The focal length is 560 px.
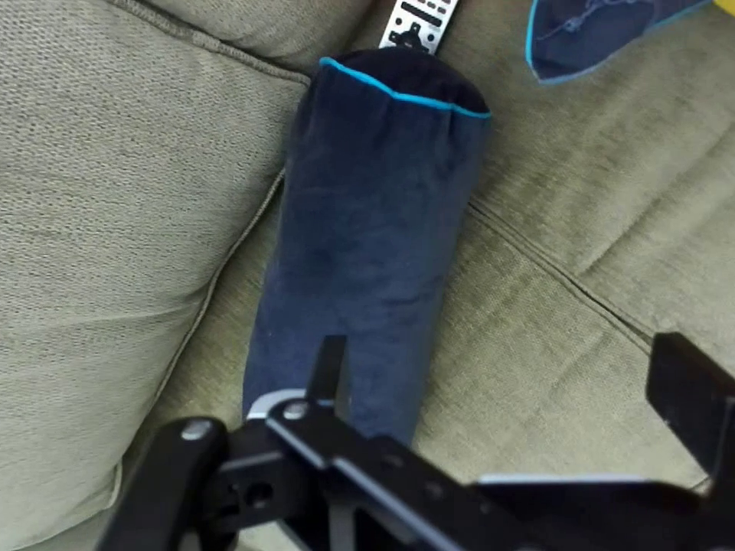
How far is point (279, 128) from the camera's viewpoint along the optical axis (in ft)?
1.679

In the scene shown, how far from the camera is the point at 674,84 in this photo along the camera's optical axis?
0.483m

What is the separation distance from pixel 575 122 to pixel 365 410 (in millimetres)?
324

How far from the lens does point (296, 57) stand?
0.503 m

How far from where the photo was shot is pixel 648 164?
0.503 metres

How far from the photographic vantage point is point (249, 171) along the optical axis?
20.08 inches

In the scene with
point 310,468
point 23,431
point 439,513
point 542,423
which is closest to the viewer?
point 439,513

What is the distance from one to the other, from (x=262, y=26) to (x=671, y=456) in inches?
21.98

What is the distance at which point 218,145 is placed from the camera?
46.6 centimetres

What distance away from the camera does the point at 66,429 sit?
1.778 feet

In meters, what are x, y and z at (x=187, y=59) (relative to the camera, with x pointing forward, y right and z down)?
(0.423, -0.132, -0.160)

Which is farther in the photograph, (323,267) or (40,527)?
(40,527)

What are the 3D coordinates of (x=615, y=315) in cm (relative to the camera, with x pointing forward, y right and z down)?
(54.6, 24.6, 4.0)

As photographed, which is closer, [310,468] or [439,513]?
[439,513]

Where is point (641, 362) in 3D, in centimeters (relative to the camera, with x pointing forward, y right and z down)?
(54.6, 27.3, 8.7)

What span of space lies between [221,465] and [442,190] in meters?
0.352

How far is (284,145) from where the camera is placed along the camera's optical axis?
1.742 feet

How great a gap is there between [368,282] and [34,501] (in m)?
0.425

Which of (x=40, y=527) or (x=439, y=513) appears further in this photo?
(x=40, y=527)

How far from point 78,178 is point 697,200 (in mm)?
511

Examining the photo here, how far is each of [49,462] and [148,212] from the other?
284mm

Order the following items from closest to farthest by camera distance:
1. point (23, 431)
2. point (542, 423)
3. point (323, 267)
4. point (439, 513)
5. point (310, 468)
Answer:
1. point (439, 513)
2. point (310, 468)
3. point (323, 267)
4. point (23, 431)
5. point (542, 423)

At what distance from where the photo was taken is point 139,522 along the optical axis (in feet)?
0.282
